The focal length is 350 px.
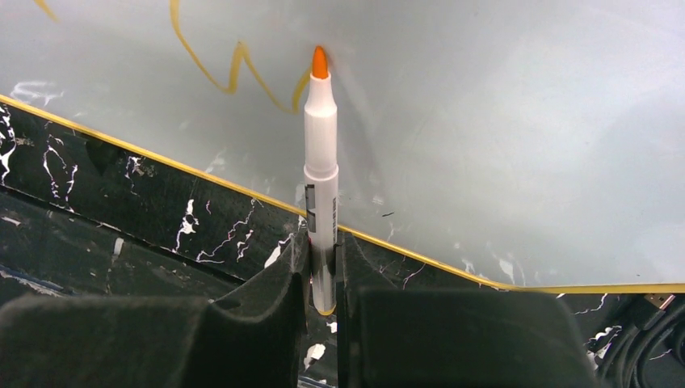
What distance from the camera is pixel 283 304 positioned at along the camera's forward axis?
0.233 feet

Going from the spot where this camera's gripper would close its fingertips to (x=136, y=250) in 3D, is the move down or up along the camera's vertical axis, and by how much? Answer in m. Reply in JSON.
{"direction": "down", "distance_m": 0.021}

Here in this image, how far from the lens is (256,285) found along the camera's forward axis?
86 mm

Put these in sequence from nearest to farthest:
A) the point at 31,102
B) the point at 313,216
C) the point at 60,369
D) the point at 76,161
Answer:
1. the point at 60,369
2. the point at 313,216
3. the point at 31,102
4. the point at 76,161

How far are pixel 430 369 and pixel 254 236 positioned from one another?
223 mm

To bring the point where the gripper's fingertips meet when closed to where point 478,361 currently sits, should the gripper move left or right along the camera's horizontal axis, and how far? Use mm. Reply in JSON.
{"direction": "right", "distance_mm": 20}

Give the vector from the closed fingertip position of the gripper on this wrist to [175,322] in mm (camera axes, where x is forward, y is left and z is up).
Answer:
(-117, 8, 6)

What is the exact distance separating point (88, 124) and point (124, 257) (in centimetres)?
10.9

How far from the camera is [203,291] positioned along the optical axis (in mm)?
262

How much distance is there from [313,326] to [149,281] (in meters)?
0.21

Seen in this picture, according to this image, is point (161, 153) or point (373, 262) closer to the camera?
point (161, 153)

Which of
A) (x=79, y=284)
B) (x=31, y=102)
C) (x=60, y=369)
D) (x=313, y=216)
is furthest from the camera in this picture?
(x=79, y=284)

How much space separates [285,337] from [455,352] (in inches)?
1.23

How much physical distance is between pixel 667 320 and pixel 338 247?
0.863 ft

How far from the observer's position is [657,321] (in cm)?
24.0

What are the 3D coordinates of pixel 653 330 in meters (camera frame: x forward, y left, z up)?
(0.243, -0.218, -0.093)

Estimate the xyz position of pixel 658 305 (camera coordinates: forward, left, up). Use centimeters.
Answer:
(23.6, -21.5, -7.4)

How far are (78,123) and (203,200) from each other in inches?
3.15

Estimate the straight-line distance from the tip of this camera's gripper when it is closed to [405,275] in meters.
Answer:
0.12

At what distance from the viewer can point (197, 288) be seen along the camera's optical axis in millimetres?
261

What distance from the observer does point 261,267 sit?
0.818 feet

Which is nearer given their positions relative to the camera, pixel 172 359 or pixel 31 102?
pixel 172 359

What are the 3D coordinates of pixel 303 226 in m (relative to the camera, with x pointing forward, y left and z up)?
(0.236, 0.027, -0.020)

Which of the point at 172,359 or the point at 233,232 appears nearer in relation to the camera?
the point at 172,359

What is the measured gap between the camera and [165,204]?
0.773 feet

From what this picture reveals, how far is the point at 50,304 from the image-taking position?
1.31 inches

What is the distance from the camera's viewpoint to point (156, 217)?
0.785 feet
